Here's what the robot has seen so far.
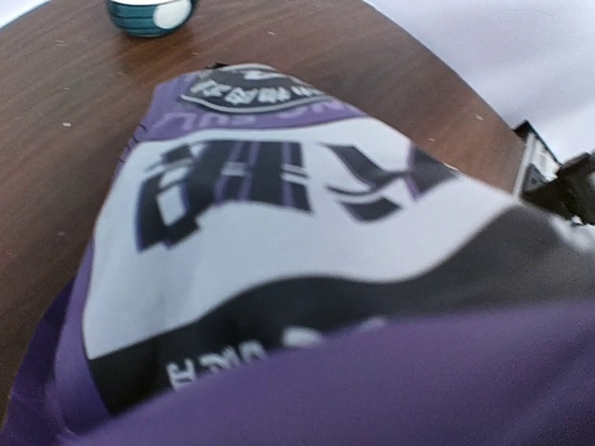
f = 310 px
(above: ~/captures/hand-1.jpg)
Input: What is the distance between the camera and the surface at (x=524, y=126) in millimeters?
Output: 473 mm.
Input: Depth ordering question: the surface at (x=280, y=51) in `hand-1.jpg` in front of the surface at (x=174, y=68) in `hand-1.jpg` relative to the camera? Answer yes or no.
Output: No.
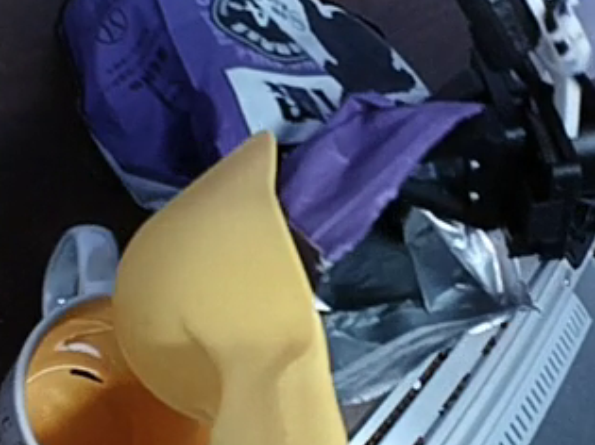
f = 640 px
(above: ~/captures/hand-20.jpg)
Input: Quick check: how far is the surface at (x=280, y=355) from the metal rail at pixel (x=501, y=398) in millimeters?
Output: 436 mm.
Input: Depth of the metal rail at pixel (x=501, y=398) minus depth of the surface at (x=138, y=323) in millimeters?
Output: 357 mm.
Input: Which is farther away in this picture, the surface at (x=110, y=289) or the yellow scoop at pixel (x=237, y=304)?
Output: The surface at (x=110, y=289).
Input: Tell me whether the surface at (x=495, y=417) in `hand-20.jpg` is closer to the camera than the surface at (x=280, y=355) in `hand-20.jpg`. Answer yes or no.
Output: No.
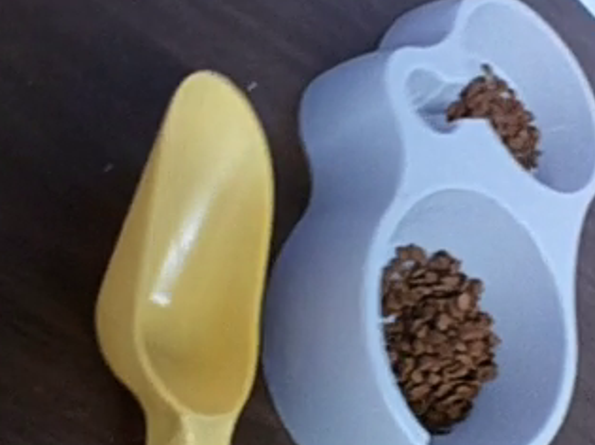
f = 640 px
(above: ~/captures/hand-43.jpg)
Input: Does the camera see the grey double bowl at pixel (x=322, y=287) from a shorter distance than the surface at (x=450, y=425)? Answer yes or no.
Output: Yes.
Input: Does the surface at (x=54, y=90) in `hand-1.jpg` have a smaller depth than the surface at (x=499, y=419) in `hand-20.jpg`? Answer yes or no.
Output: Yes.
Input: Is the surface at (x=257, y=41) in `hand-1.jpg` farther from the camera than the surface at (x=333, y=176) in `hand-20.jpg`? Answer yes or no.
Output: Yes.
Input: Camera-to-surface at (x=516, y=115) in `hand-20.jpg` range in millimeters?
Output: 269 mm.
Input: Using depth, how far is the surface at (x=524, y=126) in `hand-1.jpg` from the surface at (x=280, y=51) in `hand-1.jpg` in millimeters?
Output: 468 mm.
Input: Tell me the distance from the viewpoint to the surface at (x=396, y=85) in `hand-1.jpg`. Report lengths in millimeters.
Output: 378 mm.
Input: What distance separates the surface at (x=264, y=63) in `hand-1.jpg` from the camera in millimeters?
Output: 321 mm.
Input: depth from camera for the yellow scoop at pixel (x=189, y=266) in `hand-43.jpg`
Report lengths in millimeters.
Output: 211 mm.
